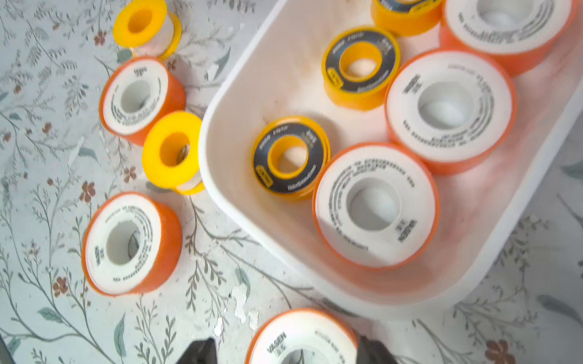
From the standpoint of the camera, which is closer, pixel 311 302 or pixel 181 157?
pixel 311 302

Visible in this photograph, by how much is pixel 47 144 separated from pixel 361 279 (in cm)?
33.4

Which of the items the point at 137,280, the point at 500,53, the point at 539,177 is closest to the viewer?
the point at 539,177

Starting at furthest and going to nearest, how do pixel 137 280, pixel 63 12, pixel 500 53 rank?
pixel 63 12 > pixel 137 280 > pixel 500 53

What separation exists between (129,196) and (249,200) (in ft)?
0.364

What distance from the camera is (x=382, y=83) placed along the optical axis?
21.7 centimetres

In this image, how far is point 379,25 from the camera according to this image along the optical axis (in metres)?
0.246

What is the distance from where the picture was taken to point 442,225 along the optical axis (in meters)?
0.199

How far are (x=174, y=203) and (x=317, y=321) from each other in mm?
148

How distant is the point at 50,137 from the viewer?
0.326 m

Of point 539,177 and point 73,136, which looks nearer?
point 539,177

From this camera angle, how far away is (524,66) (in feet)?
0.657

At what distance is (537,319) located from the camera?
0.178m

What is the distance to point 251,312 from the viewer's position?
0.724 ft

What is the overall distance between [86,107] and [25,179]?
91mm

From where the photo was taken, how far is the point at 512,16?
8.28 inches

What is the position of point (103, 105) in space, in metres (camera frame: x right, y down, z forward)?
(-0.169, -0.063, 0.282)

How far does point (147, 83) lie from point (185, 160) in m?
0.088

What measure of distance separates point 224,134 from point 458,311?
0.169 metres

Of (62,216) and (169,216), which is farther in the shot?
(62,216)

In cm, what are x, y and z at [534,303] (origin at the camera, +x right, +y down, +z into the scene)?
(13.3, 6.2, 18.0)

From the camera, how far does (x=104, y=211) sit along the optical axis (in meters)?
0.249

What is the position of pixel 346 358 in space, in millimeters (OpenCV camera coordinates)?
(30, 89, 177)
